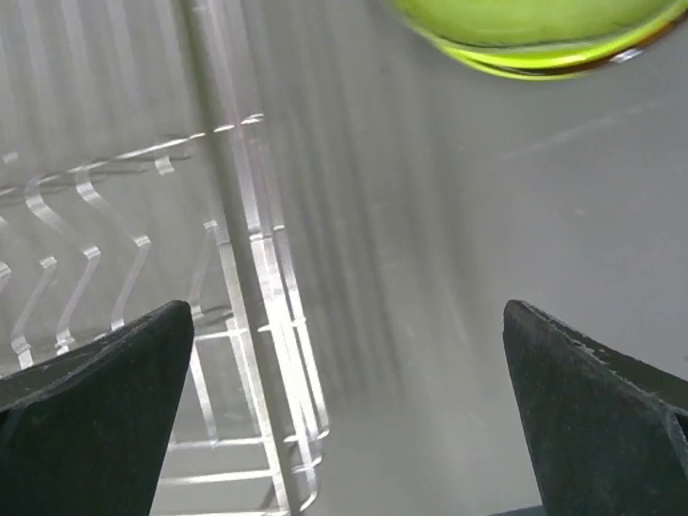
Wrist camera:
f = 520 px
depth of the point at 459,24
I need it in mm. 217
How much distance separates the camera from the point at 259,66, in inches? 11.6
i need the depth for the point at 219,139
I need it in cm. 30.7
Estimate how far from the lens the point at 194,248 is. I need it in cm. 32.0
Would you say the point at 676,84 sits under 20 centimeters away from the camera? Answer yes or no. no
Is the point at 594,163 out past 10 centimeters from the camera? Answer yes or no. yes
